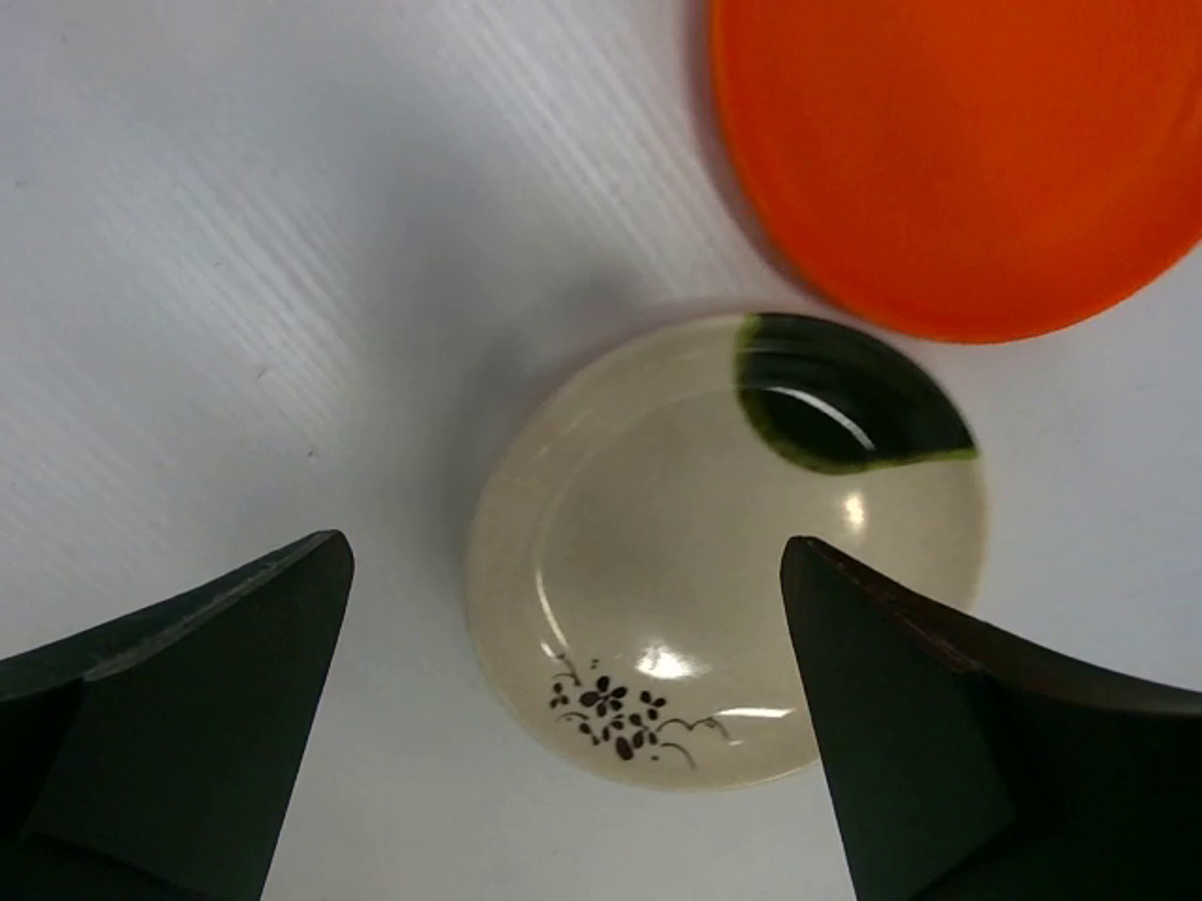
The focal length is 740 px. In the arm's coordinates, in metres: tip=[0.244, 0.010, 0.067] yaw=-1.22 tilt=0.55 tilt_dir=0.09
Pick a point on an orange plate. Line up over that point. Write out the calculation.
Orange plate: pixel (958, 152)
Spot straight below the gripper: (544, 463)
Error right in the picture ≈ 0.107 m
Error up in the picture ≈ 0.077 m
Picture right, in the arm's axes = (cos(yaw), sin(yaw)) = (cos(-1.22), sin(-1.22)) = (0.344, -0.939)
Picture up, in the arm's axes = (-sin(yaw), cos(yaw)) = (0.939, 0.344)
Move = error right * picture right + error up * picture up = 0.107 * (0.344, -0.939) + 0.077 * (0.939, 0.344) = (0.109, -0.074) m
Goal = tip + move = (0.244, 0.010) + (0.109, -0.074) = (0.353, -0.064) m
Length of the move = sqrt(0.109^2 + (-0.074)^2) = 0.132 m
Lined up to begin with (within 0.02 m)? 0.132 >= 0.02, so no
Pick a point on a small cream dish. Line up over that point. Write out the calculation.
Small cream dish: pixel (724, 565)
Spot straight below the gripper: (544, 463)
Error right in the picture ≈ 0.052 m
Error up in the picture ≈ -0.037 m
Picture right, in the arm's axes = (cos(yaw), sin(yaw)) = (cos(-1.22), sin(-1.22)) = (0.344, -0.939)
Picture up, in the arm's axes = (-sin(yaw), cos(yaw)) = (0.939, 0.344)
Move = error right * picture right + error up * picture up = 0.052 * (0.344, -0.939) + (-0.037) * (0.939, 0.344) = (-0.017, -0.062) m
Goal = tip + move = (0.244, 0.010) + (-0.017, -0.062) = (0.227, -0.052) m
Length of the move = sqrt((-0.017)^2 + (-0.062)^2) = 0.064 m
Lined up to begin with (within 0.02 m)? 0.064 >= 0.02, so no
